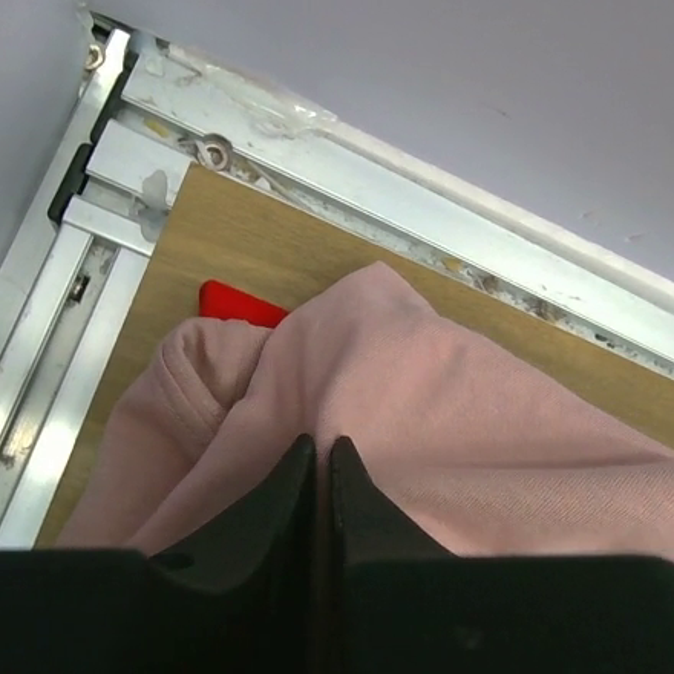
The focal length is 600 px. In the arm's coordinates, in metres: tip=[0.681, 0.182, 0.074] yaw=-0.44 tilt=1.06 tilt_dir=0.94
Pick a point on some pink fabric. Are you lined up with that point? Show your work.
Pink fabric: at (504, 466)
Spot straight below the gripper: (273, 455)
Error right in the image ~ 0.057 m
Error up in the image ~ -0.004 m
Image right, in the arm's axes = (cos(yaw), sin(yaw)) = (cos(-0.44), sin(-0.44)) = (0.905, -0.426)
Image up, in the arm's axes = (-sin(yaw), cos(yaw)) = (0.426, 0.905)
Move = error right * image right + error up * image up = 0.057 * (0.905, -0.426) + (-0.004) * (0.426, 0.905) = (0.050, -0.028) m
Target = tip + move = (0.681, 0.182) + (0.050, -0.028) = (0.731, 0.154) m
Length of the move = sqrt(0.050**2 + (-0.028)**2) = 0.057 m
Lined up (within 0.02 m)? 0.057 >= 0.02, so no
